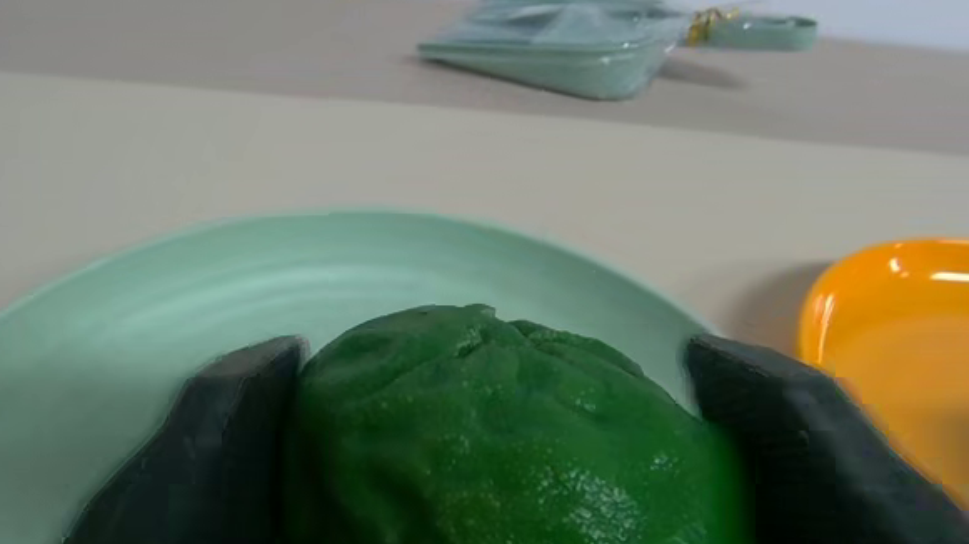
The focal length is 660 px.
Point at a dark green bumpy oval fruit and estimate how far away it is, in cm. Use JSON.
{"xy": [514, 523], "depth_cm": 6.3}
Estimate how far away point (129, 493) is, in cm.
6.2
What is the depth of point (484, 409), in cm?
7.2
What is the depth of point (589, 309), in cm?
19.1
